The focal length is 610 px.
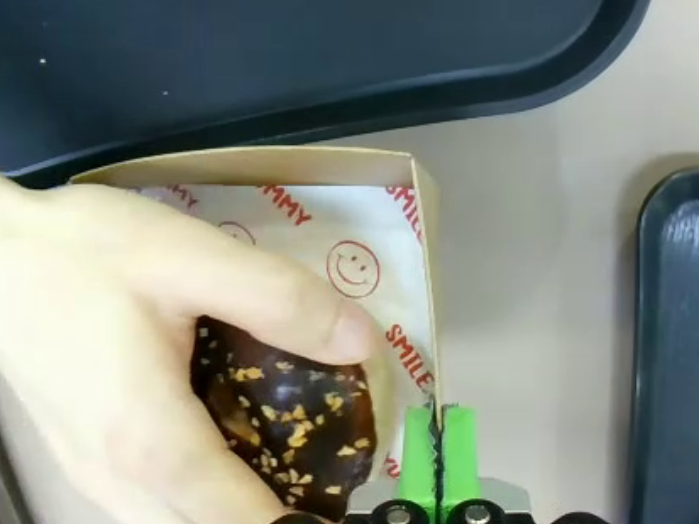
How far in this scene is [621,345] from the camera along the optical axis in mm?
314

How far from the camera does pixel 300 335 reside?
158mm

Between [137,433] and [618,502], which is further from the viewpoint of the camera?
[618,502]

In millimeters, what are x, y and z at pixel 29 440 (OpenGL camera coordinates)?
(-271, -144, -452)

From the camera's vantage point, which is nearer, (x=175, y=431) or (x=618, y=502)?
(x=175, y=431)

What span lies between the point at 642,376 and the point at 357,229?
21.6 centimetres

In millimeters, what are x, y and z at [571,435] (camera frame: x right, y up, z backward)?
(129, -103, -335)

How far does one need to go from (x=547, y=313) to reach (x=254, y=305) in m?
0.21

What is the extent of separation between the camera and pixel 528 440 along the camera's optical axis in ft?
1.12

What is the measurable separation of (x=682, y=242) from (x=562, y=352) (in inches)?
3.56

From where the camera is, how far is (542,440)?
340 millimetres

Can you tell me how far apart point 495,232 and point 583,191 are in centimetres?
5.1

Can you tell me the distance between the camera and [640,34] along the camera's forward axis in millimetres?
273

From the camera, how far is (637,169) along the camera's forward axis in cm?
29.0

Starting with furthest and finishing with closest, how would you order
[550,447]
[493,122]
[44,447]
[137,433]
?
[44,447] → [550,447] → [493,122] → [137,433]

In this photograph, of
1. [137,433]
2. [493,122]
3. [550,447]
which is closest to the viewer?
[137,433]

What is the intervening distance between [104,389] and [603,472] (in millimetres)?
296

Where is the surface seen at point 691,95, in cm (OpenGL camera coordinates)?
(17.3, 8.8, -27.3)

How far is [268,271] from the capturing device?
159 millimetres

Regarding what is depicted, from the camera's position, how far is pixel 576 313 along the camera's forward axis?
316 millimetres

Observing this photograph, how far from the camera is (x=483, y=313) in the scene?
32.8 cm

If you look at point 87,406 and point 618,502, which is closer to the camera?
point 87,406

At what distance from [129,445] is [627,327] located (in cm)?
26.0
